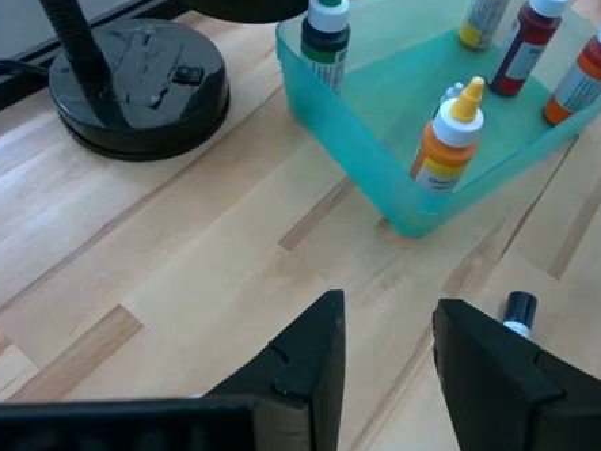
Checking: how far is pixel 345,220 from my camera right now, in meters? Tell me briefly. The distance from the camera to pixel 345,220 is 0.32 meters.
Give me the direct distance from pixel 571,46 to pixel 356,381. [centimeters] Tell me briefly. A string stretched from pixel 571,46 to pixel 356,381 would measure 35 centimeters.
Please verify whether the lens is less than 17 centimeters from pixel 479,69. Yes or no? No.
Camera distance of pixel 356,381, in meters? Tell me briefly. Along the camera's viewing axis, pixel 356,381 is 0.26 meters out.
